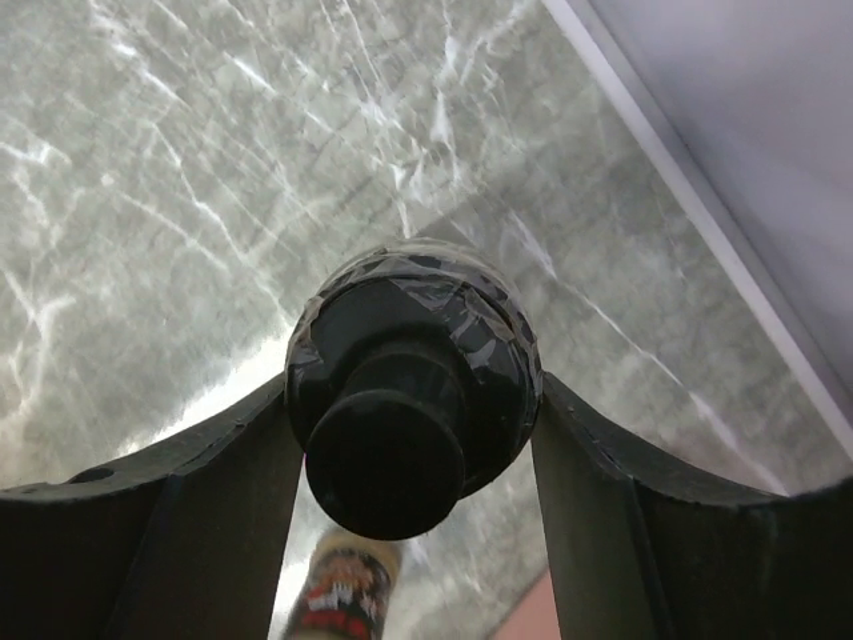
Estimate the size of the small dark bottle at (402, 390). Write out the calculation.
True span ~ 5.8 cm
Edge pixels: (293, 421), (536, 353)
Apparent span = sqrt((536 - 293)**2 + (421 - 353)**2) = 252 px
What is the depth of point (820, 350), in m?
0.231
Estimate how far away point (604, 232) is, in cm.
21.9
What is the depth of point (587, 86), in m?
0.211
